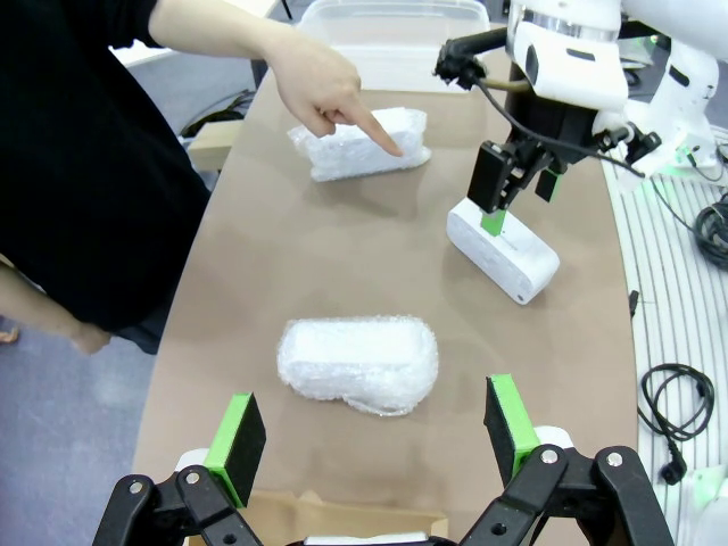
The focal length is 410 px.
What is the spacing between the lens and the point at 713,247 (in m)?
0.59

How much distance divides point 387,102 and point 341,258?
0.30 meters

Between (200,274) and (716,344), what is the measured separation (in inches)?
33.52

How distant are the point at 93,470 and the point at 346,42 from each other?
1.75m

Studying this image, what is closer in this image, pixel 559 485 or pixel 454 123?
pixel 559 485

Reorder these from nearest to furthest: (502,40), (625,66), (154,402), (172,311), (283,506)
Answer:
(502,40) → (283,506) → (154,402) → (172,311) → (625,66)

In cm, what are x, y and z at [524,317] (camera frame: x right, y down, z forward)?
(18.4, 4.5, 46.9)

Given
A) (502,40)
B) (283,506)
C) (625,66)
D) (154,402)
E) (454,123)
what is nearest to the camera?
(502,40)

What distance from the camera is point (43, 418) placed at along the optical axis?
4.603 ft

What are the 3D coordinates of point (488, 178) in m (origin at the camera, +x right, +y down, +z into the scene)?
(0.100, -0.086, 0.333)

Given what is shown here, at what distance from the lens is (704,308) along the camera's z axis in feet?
1.88

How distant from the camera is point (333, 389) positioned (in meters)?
0.39

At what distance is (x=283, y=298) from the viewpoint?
50.8 centimetres

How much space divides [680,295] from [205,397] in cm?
77.2

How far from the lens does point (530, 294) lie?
43.5 cm

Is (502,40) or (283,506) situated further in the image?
(283,506)

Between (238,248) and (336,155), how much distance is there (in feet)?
0.60

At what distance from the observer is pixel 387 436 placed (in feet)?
1.39

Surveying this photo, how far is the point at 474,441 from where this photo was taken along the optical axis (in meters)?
0.41

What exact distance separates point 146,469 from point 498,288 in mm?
491

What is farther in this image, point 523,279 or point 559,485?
point 523,279

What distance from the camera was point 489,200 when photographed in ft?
1.12

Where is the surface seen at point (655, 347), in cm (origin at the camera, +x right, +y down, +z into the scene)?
(46.6, 11.0, 55.8)
